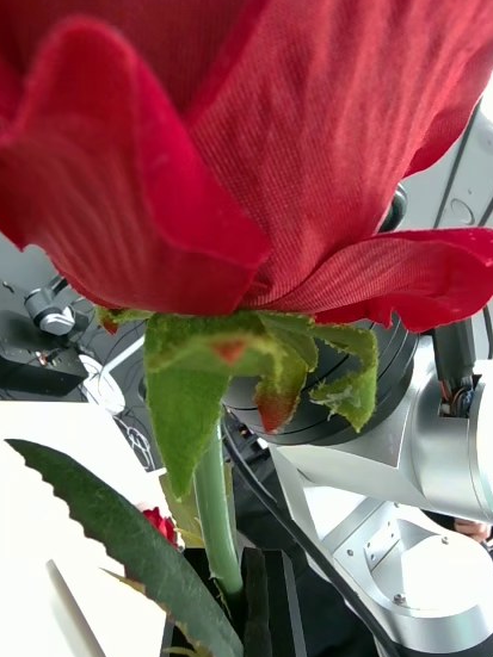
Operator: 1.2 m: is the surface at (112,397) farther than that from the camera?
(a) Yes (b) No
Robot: a
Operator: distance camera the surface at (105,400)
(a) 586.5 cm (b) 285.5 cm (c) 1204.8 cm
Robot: b
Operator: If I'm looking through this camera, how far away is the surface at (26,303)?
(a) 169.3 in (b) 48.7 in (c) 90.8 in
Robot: c
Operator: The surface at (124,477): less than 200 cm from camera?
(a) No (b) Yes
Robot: b
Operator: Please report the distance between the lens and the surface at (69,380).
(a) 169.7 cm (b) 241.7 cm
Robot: b
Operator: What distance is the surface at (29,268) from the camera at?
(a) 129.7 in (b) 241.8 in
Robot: a
